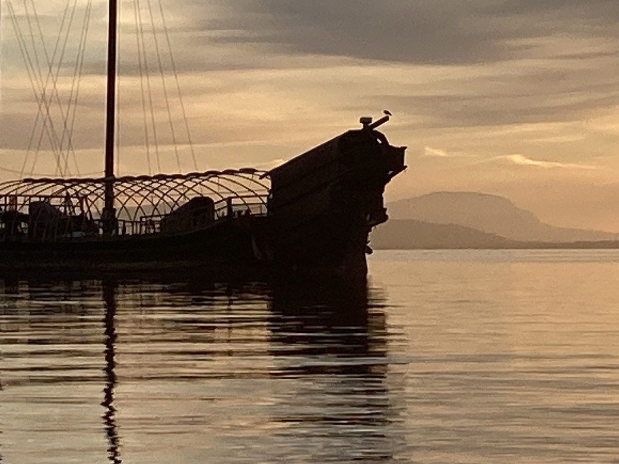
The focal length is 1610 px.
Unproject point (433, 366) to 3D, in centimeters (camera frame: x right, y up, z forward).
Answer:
(261, -284, 3393)

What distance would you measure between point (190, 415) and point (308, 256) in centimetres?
5488

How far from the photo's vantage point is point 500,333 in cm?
4621

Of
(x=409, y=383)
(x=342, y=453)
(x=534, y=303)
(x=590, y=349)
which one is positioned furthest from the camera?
(x=534, y=303)

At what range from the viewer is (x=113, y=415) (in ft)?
79.8

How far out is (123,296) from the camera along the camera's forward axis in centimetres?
6764

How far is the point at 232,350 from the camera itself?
38.1 metres

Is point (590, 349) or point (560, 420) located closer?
point (560, 420)

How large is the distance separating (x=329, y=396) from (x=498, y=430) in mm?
5444

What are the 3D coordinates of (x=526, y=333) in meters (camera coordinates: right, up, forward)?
(6.30, -2.93, 46.70)

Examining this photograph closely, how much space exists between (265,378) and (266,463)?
11373mm

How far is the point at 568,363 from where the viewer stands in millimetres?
35250

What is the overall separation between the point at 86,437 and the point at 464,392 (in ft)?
28.0

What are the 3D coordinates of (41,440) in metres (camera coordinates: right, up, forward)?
(-3.54, -2.75, 21.49)

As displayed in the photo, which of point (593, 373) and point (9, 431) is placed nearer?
point (9, 431)

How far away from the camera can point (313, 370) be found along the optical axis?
3285 cm

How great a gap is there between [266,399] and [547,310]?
39203 millimetres

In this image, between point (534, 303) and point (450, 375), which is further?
point (534, 303)

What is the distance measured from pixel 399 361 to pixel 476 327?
48.4ft

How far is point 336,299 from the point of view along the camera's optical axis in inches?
2632

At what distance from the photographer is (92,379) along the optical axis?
30.4 m

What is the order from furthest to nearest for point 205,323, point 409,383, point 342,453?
point 205,323 → point 409,383 → point 342,453

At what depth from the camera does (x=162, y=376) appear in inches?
1239
